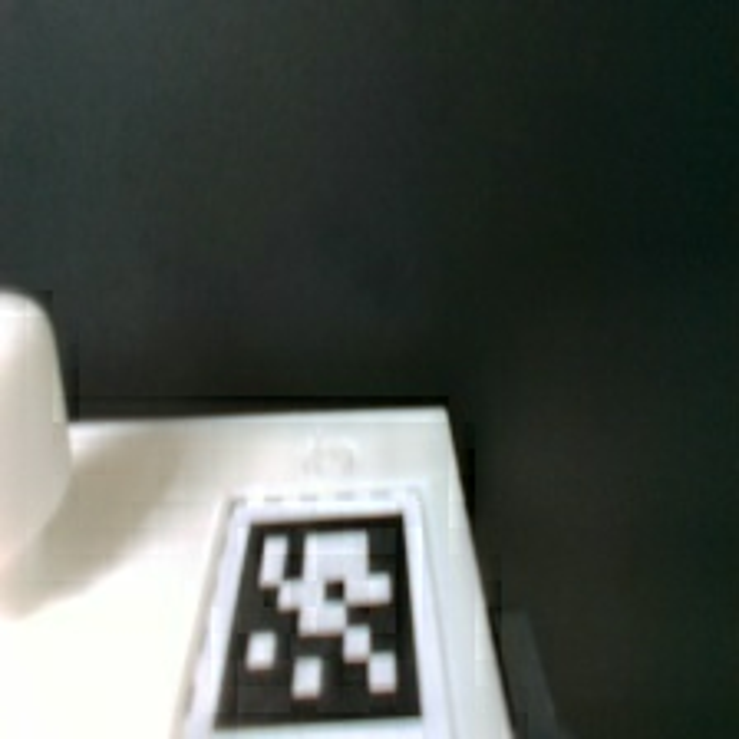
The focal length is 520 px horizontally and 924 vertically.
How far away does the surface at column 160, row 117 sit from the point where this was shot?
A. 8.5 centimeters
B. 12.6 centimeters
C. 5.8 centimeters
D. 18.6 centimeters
A.
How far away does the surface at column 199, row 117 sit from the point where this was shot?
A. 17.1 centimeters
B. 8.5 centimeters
B.
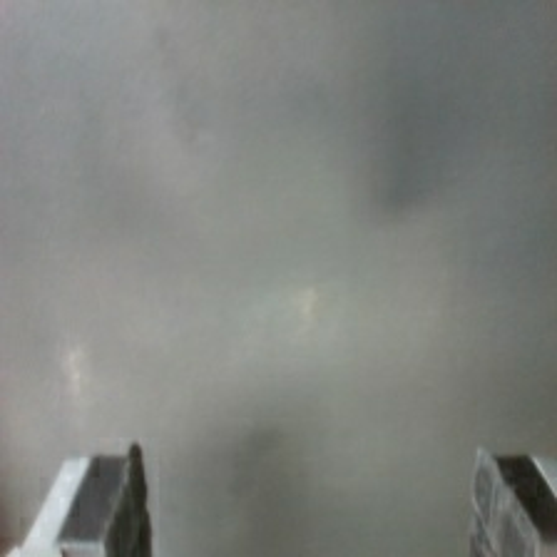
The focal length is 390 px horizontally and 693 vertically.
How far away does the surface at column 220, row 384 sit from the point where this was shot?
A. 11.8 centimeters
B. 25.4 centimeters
A.
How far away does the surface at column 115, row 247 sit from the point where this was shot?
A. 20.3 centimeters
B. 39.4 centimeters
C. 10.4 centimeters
C.
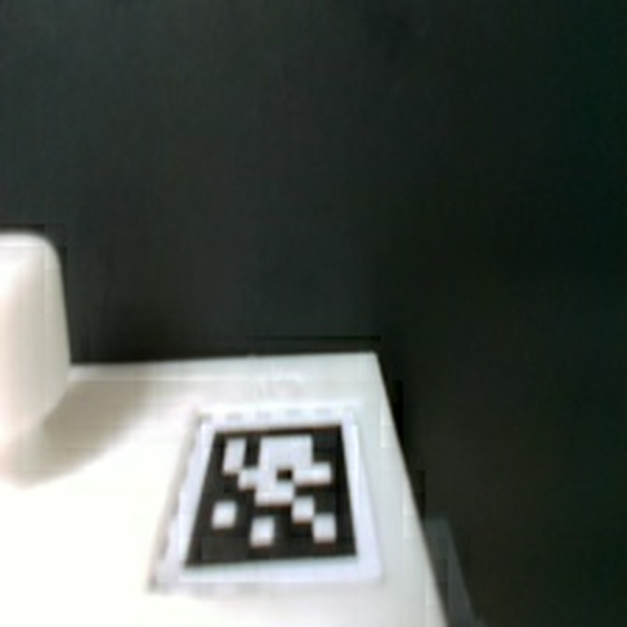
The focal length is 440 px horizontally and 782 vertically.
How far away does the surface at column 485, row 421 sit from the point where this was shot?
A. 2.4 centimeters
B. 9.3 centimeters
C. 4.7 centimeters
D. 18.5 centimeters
B.
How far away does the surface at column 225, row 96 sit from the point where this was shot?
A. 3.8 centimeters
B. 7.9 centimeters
B.
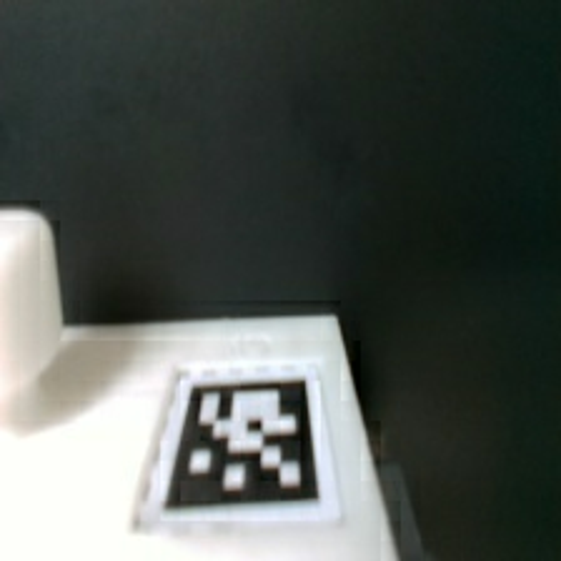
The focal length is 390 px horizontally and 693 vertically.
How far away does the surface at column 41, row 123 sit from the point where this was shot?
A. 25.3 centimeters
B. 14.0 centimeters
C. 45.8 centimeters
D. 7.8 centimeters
D.
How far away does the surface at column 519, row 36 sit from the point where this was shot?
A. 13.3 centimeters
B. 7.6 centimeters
B.
